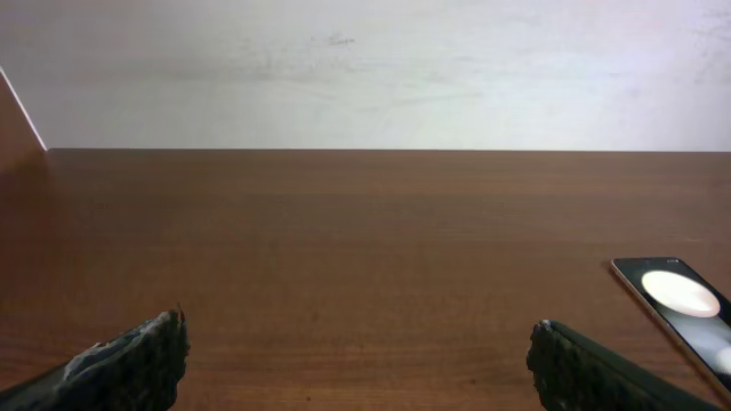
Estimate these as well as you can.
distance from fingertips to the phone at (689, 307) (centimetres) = 36.1
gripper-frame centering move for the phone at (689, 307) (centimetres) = 27.9 right, 14.6 down
